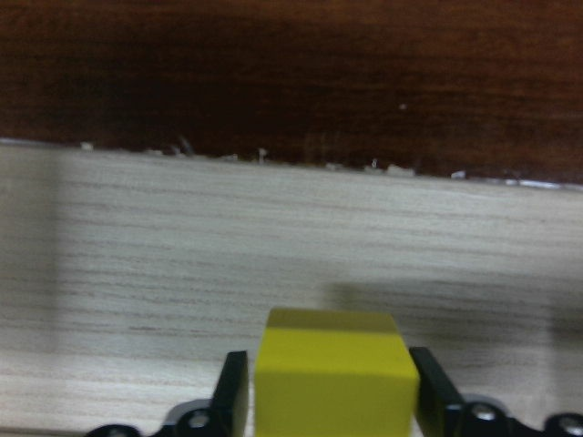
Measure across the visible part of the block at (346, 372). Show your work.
Real size ≈ 4.6 cm
Endpoints: (255, 372), (416, 372)
Size in pixels = 416 - 255 = 161 px
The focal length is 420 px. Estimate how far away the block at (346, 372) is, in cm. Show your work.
Depth = focal length · real size / size in pixels = 420 · 4.6 / 161 = 12.0 cm
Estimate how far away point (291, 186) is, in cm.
19.8
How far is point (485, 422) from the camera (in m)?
0.10
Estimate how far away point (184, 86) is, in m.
0.11
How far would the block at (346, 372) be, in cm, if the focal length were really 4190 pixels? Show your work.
Depth = focal length · real size / size in pixels = 4190 · 4.6 / 161 = 119.7 cm
